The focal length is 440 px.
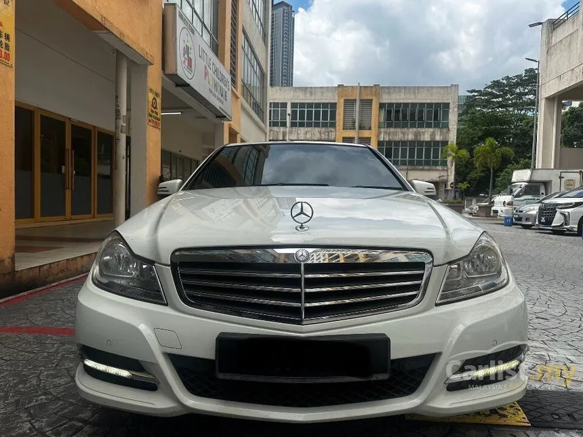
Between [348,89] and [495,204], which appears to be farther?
[348,89]

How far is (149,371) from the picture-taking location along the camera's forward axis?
1644mm

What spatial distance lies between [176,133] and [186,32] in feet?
28.1

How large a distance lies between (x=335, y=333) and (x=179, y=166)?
17.9 meters

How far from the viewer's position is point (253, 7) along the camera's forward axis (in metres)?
20.5

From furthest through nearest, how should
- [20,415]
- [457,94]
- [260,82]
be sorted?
[457,94], [260,82], [20,415]

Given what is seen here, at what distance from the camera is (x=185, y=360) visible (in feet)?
5.34

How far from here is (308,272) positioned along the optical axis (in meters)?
1.66

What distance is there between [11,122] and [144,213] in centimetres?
302

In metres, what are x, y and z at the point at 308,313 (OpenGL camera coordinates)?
(0.06, -0.35, -1.65)

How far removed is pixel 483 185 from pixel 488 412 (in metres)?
56.7

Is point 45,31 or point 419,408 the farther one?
point 45,31

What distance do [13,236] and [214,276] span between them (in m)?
3.58

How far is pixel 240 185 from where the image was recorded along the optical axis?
2.98 metres

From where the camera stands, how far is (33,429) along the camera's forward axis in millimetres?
1972

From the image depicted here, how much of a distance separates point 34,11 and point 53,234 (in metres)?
3.78

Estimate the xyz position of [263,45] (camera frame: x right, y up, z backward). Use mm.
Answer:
(-1507, 9261, -23812)

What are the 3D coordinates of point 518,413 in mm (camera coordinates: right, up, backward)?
(1114, -959, -2184)

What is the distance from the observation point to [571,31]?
1003 inches

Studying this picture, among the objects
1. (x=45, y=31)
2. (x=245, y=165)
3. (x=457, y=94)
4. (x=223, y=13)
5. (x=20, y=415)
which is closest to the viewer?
(x=20, y=415)

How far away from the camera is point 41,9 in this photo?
721 cm

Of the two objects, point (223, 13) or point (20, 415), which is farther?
point (223, 13)

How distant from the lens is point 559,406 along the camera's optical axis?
7.39 feet
